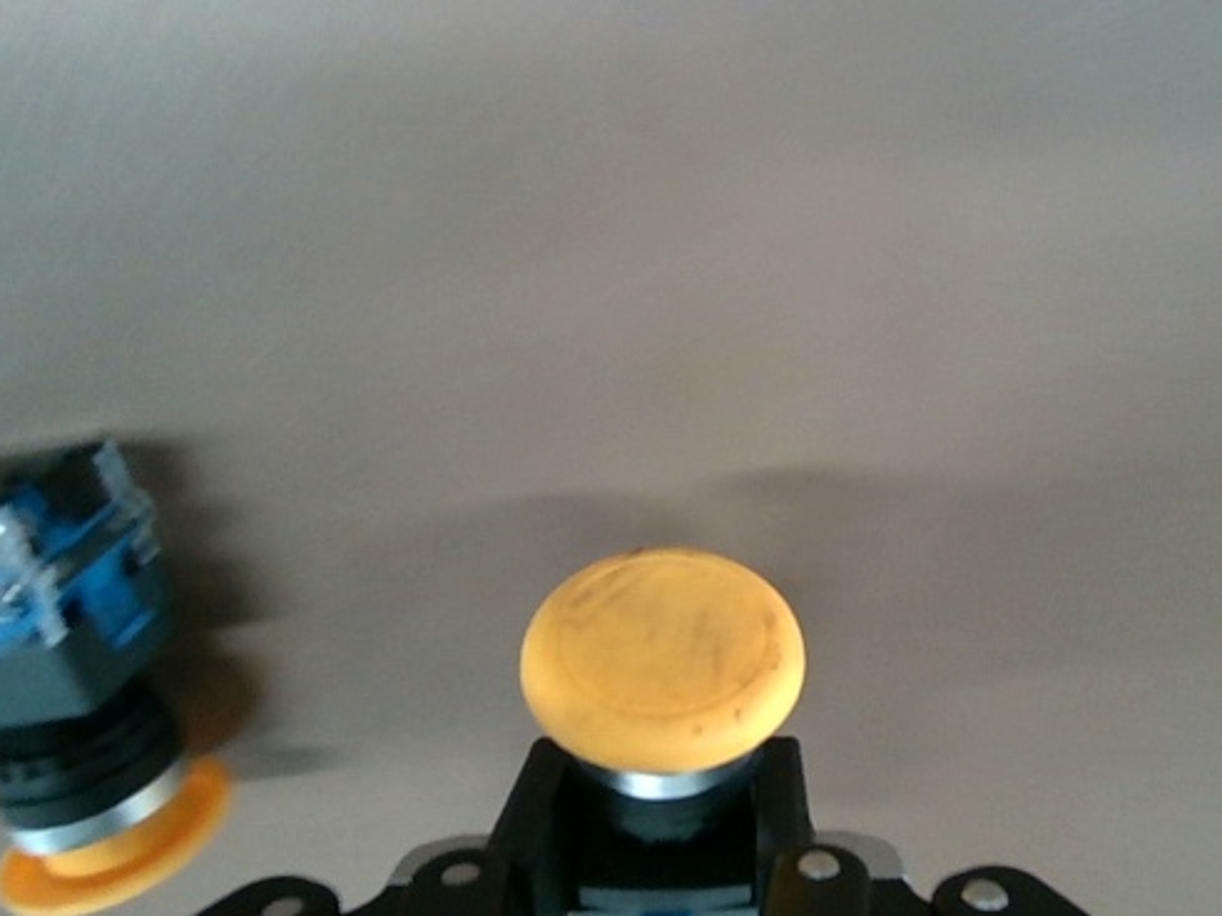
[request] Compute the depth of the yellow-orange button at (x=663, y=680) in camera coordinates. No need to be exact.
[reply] Around 13 cm.
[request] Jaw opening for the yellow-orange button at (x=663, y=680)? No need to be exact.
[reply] Around 4 cm.
